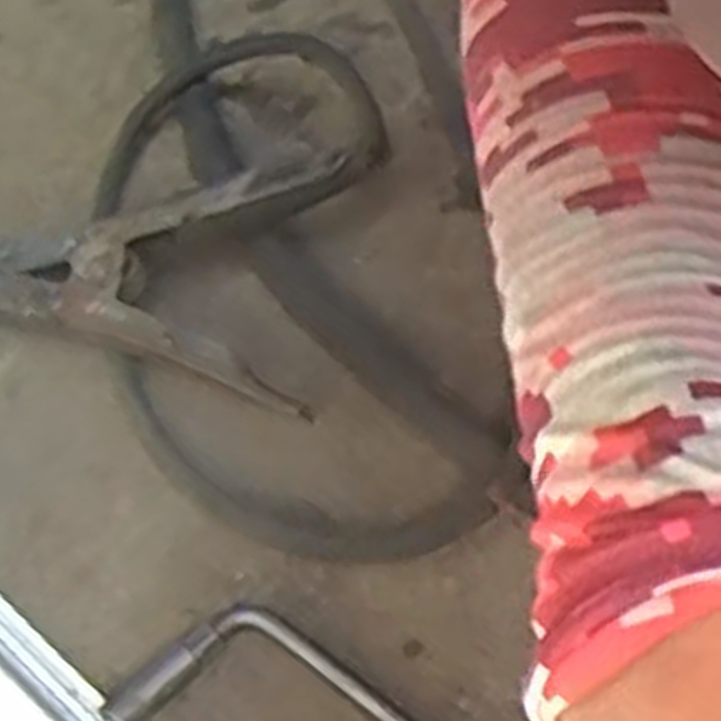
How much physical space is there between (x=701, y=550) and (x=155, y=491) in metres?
0.316

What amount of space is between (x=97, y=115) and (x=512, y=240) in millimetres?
356

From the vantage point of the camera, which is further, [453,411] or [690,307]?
[453,411]

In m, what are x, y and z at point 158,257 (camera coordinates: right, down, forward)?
(-0.082, -0.042, 0.546)

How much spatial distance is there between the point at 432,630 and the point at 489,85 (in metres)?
0.228

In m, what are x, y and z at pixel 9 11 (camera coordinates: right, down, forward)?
(-0.172, -0.171, 0.653)

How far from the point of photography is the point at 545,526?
10.53 inches

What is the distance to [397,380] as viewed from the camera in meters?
0.536

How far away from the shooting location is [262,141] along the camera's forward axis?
1.979 ft

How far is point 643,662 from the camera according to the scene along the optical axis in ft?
0.754

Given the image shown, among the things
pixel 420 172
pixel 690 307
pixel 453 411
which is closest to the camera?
pixel 690 307

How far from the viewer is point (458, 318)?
0.549 meters

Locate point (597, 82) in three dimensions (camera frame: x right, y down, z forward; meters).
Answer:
(0.051, -0.060, 0.294)

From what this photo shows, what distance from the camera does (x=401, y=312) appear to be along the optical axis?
1.821 ft

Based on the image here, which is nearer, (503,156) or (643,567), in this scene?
(643,567)

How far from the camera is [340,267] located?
566 millimetres

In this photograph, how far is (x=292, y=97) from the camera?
62.1cm

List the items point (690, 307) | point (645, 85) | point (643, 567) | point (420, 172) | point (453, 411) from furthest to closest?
1. point (420, 172)
2. point (453, 411)
3. point (645, 85)
4. point (690, 307)
5. point (643, 567)

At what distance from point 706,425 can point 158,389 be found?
0.322 m

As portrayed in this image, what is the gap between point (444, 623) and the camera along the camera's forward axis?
480 millimetres

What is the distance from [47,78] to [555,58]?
38.2 centimetres

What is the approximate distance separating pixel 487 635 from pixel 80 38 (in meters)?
0.353

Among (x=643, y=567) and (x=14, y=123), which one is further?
(x=14, y=123)
